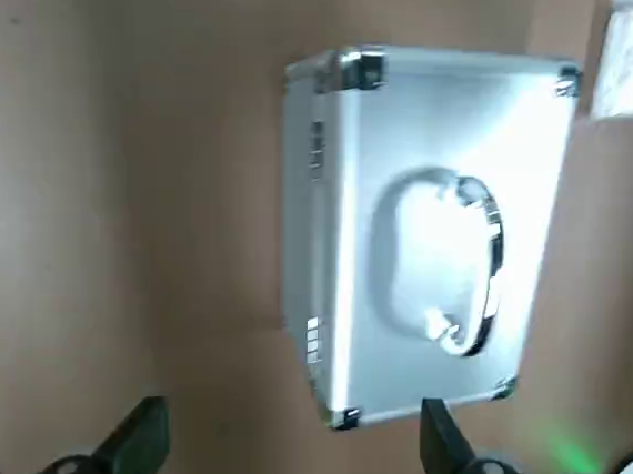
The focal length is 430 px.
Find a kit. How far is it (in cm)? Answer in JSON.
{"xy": [429, 225], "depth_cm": 26.5}
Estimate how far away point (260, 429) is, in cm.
47.3
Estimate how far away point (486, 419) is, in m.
0.576
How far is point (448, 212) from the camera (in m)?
0.265
